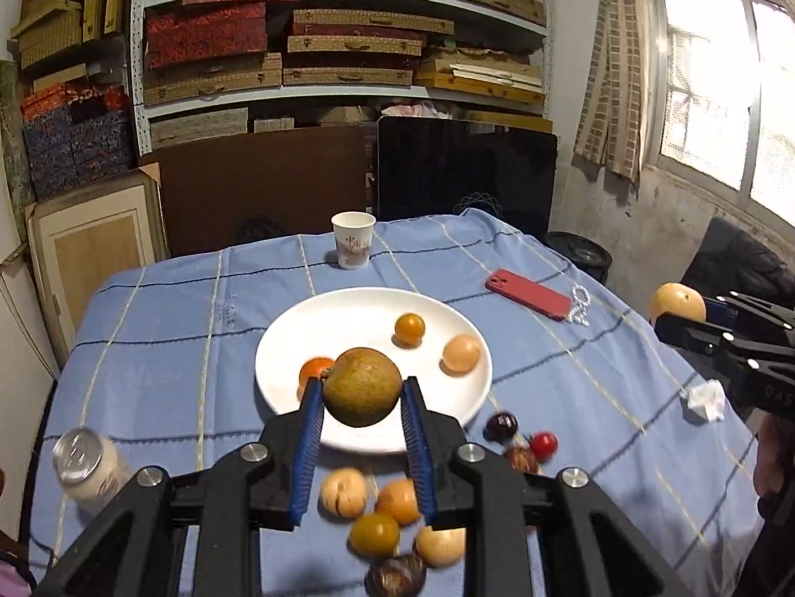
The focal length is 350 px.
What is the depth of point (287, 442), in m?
0.076
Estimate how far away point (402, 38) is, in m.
1.112
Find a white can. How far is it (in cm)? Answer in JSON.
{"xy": [89, 466], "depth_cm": 17.7}
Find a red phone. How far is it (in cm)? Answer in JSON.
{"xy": [505, 283], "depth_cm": 54.7}
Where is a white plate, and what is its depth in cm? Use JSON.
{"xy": [330, 324], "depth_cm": 44.7}
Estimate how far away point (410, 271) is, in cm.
59.0
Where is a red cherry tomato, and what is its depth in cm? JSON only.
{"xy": [545, 443], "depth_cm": 28.0}
